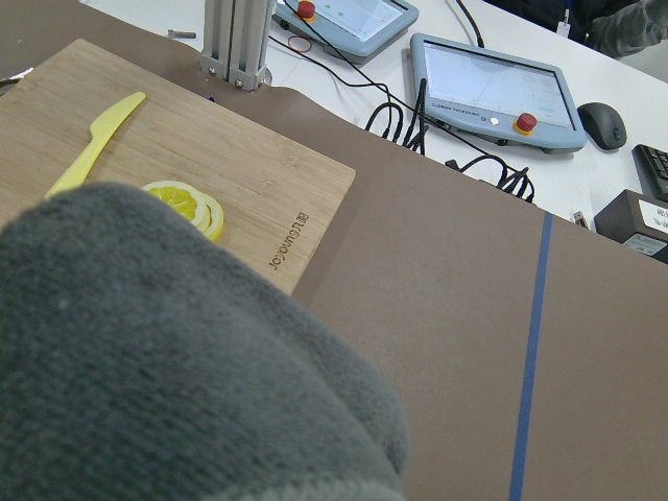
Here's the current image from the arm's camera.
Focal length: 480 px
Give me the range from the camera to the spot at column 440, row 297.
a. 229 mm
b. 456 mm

b

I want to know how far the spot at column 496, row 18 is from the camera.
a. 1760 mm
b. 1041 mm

b

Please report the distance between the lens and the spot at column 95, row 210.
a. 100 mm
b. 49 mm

a

